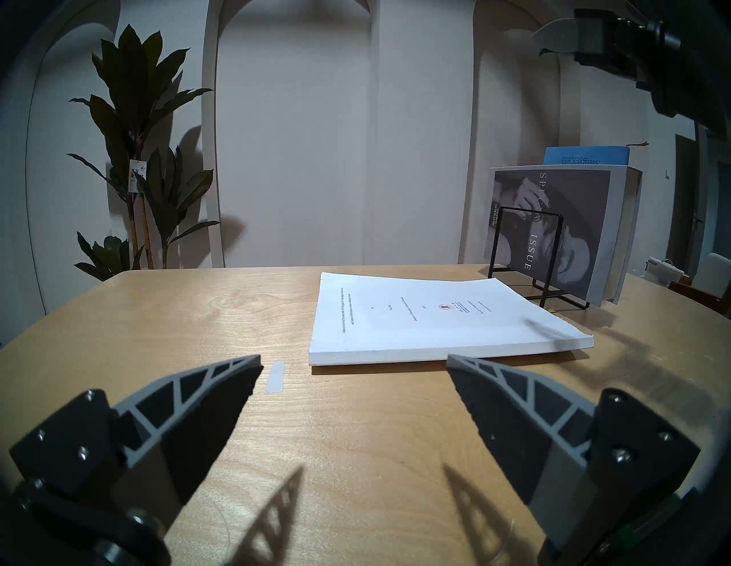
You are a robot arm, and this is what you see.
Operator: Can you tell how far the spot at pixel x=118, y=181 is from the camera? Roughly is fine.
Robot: Roughly 96 cm from the viewpoint.
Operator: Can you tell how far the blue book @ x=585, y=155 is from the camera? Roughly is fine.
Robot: Roughly 36 cm from the viewpoint.
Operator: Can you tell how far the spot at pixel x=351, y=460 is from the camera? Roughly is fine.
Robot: Roughly 16 cm from the viewpoint.
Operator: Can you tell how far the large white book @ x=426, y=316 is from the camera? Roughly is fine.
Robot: Roughly 33 cm from the viewpoint.
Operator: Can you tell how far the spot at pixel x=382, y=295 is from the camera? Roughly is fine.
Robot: Roughly 39 cm from the viewpoint.
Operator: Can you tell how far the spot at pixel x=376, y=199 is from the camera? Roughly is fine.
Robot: Roughly 136 cm from the viewpoint.
